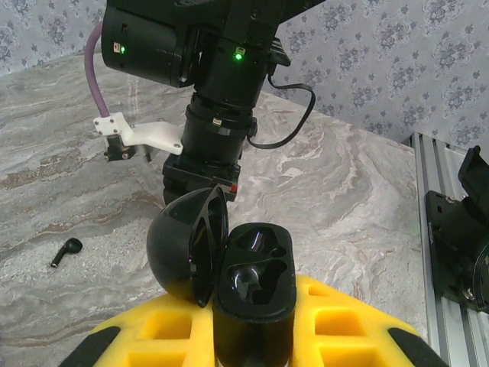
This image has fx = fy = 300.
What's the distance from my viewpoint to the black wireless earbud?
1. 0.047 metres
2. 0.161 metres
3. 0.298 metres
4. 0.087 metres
3
